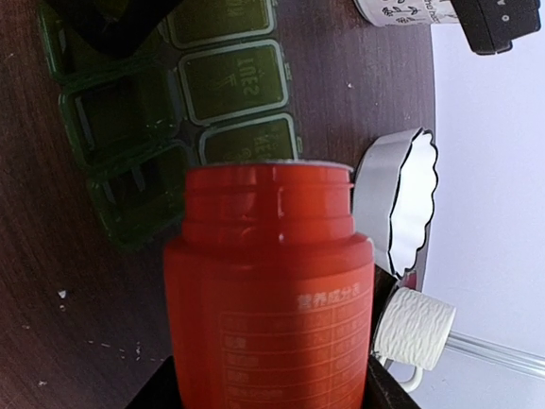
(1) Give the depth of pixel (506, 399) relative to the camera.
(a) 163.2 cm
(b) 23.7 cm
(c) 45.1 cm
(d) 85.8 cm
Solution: c
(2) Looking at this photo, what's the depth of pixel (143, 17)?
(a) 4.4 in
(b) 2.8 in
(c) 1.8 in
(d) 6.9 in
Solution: b
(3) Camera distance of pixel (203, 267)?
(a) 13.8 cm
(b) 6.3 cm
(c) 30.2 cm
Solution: b
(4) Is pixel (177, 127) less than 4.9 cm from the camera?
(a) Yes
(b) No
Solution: b
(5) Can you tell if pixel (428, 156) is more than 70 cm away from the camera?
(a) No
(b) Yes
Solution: a
